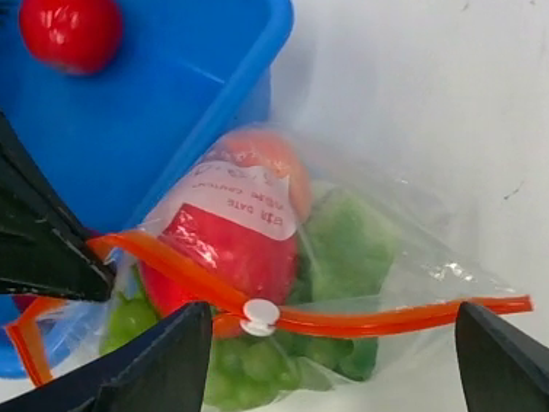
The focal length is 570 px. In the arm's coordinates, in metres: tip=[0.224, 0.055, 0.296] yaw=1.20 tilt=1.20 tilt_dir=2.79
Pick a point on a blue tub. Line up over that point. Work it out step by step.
Blue tub: pixel (114, 137)
Where the gripper would land: (354, 379)
Error right in the picture ≈ -0.212 m
Error up in the picture ≈ 0.221 m
Picture right, in the arm's axes = (cos(yaw), sin(yaw)) = (cos(1.20), sin(1.20)) = (0.362, 0.932)
Picture up, in the arm's axes = (-sin(yaw), cos(yaw)) = (-0.932, 0.362)
Move = error right * picture right + error up * picture up = -0.212 * (0.362, 0.932) + 0.221 * (-0.932, 0.362) = (-0.283, -0.118) m
New position = tip + move = (0.224, 0.055) + (-0.283, -0.118) = (-0.059, -0.063) m
Distance to move = sqrt((-0.283)^2 + (-0.118)^2) = 0.307 m
Lined up to begin with (within 0.02 m)? 0.307 >= 0.02, so no
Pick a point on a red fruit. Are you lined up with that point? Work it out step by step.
Red fruit: pixel (67, 18)
Where the gripper would land: (354, 379)
Error right in the picture ≈ -0.228 m
Error up in the picture ≈ 0.290 m
Picture right, in the arm's axes = (cos(yaw), sin(yaw)) = (cos(1.20), sin(1.20)) = (0.362, 0.932)
Picture up, in the arm's axes = (-sin(yaw), cos(yaw)) = (-0.932, 0.362)
Move = error right * picture right + error up * picture up = -0.228 * (0.362, 0.932) + 0.290 * (-0.932, 0.362) = (-0.353, -0.108) m
New position = tip + move = (0.224, 0.055) + (-0.353, -0.108) = (-0.129, -0.053) m
Distance to move = sqrt((-0.353)^2 + (-0.108)^2) = 0.369 m
Lined up (within 0.02 m)? 0.369 >= 0.02, so no
